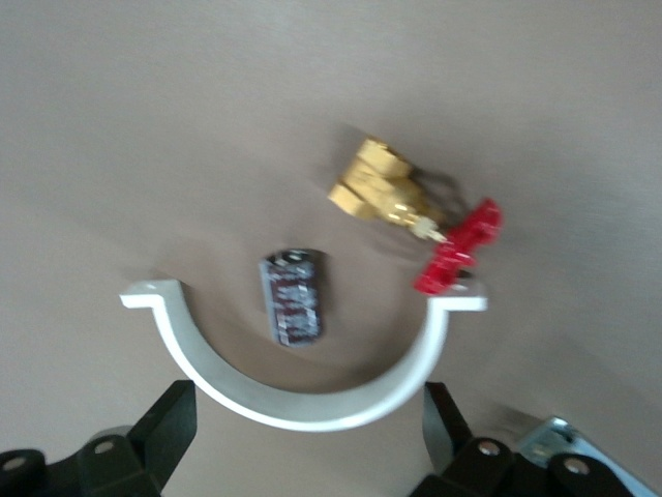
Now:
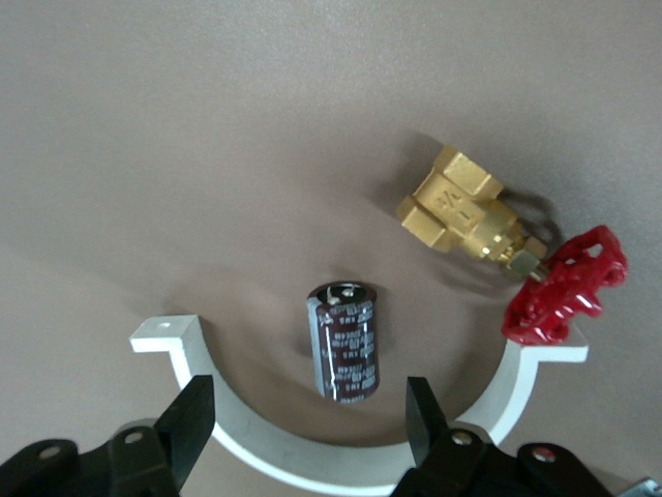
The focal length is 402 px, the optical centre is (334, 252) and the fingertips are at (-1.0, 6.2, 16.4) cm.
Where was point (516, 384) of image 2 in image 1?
[430, 330]
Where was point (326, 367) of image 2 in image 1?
[275, 316]
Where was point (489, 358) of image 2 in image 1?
[415, 312]
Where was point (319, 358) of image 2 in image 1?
[270, 310]
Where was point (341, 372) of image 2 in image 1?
[288, 320]
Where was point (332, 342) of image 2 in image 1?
[278, 294]
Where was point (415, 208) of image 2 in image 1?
[338, 184]
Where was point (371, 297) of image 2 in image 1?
[313, 260]
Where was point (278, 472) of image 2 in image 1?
[246, 411]
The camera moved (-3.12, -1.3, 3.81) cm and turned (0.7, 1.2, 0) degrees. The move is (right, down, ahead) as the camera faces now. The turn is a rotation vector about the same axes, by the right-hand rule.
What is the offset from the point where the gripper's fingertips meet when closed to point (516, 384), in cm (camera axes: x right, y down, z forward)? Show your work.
Match in image 1: (430, 330)
Lens distortion: small
Corrected for the turn = (430, 330) rotated by (-0.7, -1.2, 0) degrees = (421, 335)
Disparity in x = 421 - 516 = -95 px
Pixels from centre = 421 - 334 = 87 px
Depth = (focal length · move right - pixels from centre · move ahead) / disparity = (402 · (-3.12) - 87 · 3.81) / (-95) = (-1254.24 - 331.47) / (-95) = -1585.71 / (-95) = 16.7 cm
Right of the camera = (x - centre x) · depth / focal length = (516 - 334) · 16.7 / 402 = 7.6 cm
Down from the camera = (y - centre y) · depth / focal length = (384 - 252) · 16.7 / 402 = 5.5 cm
Offset = (right, down, depth) - fingertips = (7.6, 5.5, 16.7) - (-1.0, 6.2, 16.4) = (8.6, -0.7, 0.3) cm
Between the fingers? no
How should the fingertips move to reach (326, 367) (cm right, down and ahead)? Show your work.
Match in image 1: (275, 316)
Lens distortion: small
Corrected for the turn = (275, 316) rotated by (-0.7, -1.2, 0) degrees = (266, 321)
Disparity in x = 266 - 326 = -60 px
Pixels from centre = 266 - 334 = -68 px
Depth = (focal length · move right - pixels from centre · move ahead) / disparity = (402 · (-3.12) - (-68) · 3.81) / (-60) = (-1254.24 - (-259.08)) / (-60) = -995.16 / (-60) = 16.6 cm
Right of the camera = (x - centre x) · depth / focal length = (326 - 334) · 16.6 / 402 = -0.3 cm
Down from the camera = (y - centre y) · depth / focal length = (367 - 252) · 16.6 / 402 = 4.7 cm
Offset = (right, down, depth) - fingertips = (-0.3, 4.7, 16.6) - (-1.0, 6.2, 16.4) = (0.7, -1.5, 0.2) cm
Between the fingers? maybe
